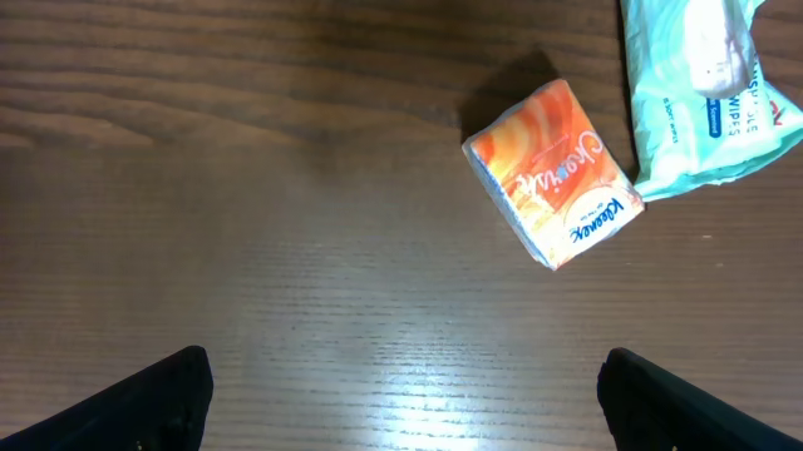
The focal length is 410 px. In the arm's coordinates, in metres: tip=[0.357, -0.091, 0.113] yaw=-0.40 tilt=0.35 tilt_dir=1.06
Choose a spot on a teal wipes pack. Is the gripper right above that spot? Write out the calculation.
Teal wipes pack: pixel (709, 138)
Spot straight below the gripper: (394, 265)
Gap right in the image ~ 0.140 m
Gap up in the image ~ 0.065 m
Image right, in the arm's axes = (cos(yaw), sin(yaw)) = (cos(-0.40), sin(-0.40)) = (0.921, -0.389)
Image up, in the arm's axes = (-sin(yaw), cos(yaw)) = (0.389, 0.921)
Move = gap right * image right + gap up * image up = 0.140 * (0.921, -0.389) + 0.065 * (0.389, 0.921) = (0.154, 0.005) m
New position = tip + move = (0.357, -0.091) + (0.154, 0.005) = (0.511, -0.086) m
Distance to move = sqrt(0.154**2 + 0.005**2) = 0.154 m
Lined up (within 0.02 m)? 0.154 >= 0.02, so no
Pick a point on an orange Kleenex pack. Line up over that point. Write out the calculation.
Orange Kleenex pack: pixel (567, 199)
Spot straight below the gripper: (394, 265)
Gap right in the image ~ 0.077 m
Gap up in the image ~ 0.037 m
Image right, in the arm's axes = (cos(yaw), sin(yaw)) = (cos(-0.40), sin(-0.40)) = (0.921, -0.389)
Image up, in the arm's axes = (-sin(yaw), cos(yaw)) = (0.389, 0.921)
Move = gap right * image right + gap up * image up = 0.077 * (0.921, -0.389) + 0.037 * (0.389, 0.921) = (0.085, 0.004) m
New position = tip + move = (0.357, -0.091) + (0.085, 0.004) = (0.442, -0.087) m
Distance to move = sqrt(0.085**2 + 0.004**2) = 0.085 m
Lined up before the move (within 0.02 m)? 0.085 >= 0.02, so no
